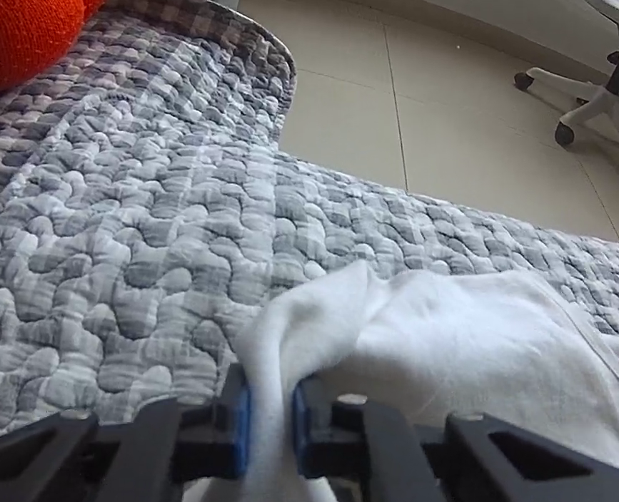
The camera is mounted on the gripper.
**Question:** Find the difference in distance from the camera, point column 580, row 149 versus point column 27, row 244. Measure in meters. Number only.
**Answer:** 1.281

